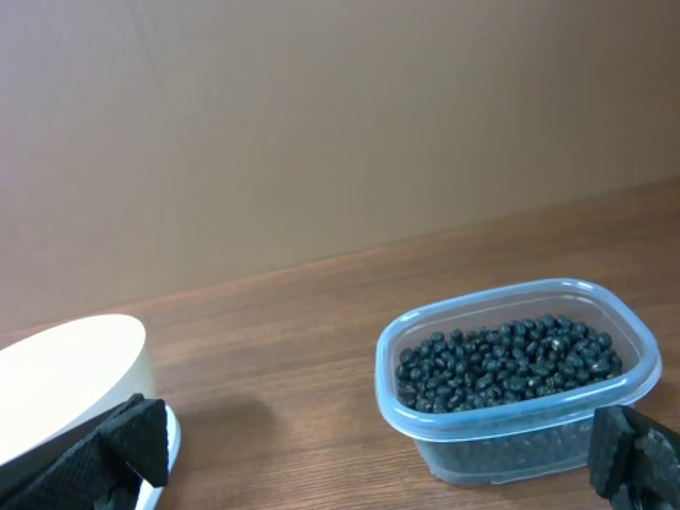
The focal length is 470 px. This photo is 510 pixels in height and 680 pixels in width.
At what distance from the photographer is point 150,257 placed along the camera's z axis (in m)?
0.661

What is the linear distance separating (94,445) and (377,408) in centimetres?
30.7

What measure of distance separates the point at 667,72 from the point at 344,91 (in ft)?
1.253

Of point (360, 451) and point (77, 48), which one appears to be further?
point (77, 48)

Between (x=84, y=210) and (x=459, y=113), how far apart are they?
0.495 meters

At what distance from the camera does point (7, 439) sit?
380mm

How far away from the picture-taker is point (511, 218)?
23.56 inches

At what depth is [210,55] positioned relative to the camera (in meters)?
0.539

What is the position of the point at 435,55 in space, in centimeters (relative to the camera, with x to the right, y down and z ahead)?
(10.9, -22.7, 52.4)

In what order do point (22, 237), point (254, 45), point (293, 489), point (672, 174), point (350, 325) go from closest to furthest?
1. point (293, 489)
2. point (350, 325)
3. point (254, 45)
4. point (672, 174)
5. point (22, 237)

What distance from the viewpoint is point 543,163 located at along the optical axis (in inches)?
22.60

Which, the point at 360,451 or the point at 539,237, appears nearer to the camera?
the point at 360,451

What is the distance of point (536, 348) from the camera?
300 mm

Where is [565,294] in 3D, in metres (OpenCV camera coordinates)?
(0.158, 0.027, 0.316)

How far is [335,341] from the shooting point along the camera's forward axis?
0.464 meters

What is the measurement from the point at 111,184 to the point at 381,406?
499mm

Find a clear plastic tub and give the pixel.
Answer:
(519, 379)

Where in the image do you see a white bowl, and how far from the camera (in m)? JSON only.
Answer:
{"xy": [28, 400], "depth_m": 0.397}

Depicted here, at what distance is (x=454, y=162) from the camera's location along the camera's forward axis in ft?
1.899
